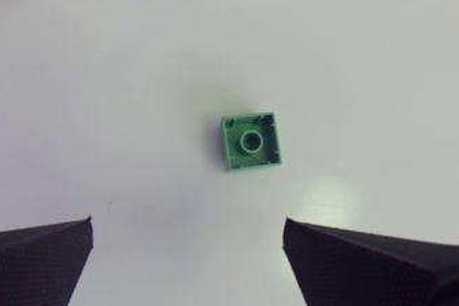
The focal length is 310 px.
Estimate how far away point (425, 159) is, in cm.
19.6
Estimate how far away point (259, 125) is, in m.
0.187
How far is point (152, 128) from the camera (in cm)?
20.2
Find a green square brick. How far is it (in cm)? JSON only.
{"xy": [251, 144], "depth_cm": 18.6}
